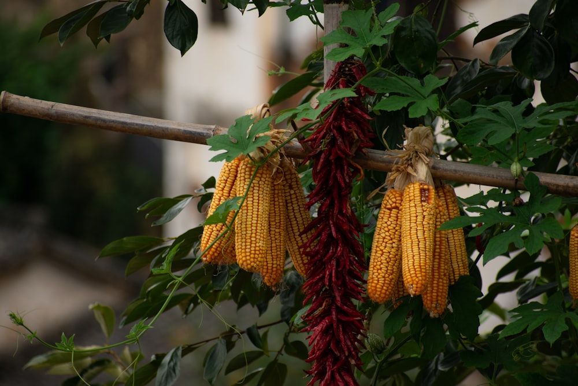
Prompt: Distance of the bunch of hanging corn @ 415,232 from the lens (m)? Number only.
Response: 1.47

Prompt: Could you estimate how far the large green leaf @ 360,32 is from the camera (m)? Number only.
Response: 1.51

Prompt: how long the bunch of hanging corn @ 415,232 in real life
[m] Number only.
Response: 0.27

